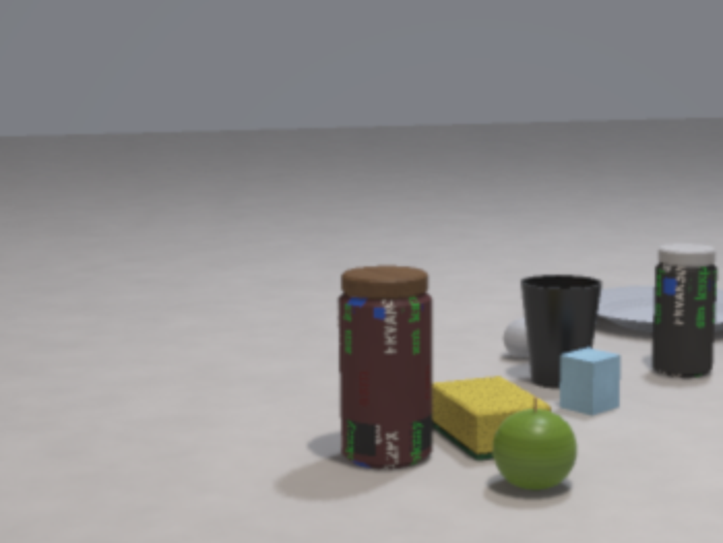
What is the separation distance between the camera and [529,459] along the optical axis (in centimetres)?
84.5

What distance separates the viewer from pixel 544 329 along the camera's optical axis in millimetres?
1134

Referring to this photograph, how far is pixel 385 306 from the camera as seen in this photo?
2.952ft

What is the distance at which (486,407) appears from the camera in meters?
0.947

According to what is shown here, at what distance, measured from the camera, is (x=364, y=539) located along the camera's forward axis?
0.789 metres

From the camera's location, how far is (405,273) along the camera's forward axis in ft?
3.036

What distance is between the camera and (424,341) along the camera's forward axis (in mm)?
919

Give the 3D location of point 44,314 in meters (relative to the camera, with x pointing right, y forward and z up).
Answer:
(-0.390, 1.536, -0.055)

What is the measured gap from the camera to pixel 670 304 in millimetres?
1164

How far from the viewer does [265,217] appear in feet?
8.083
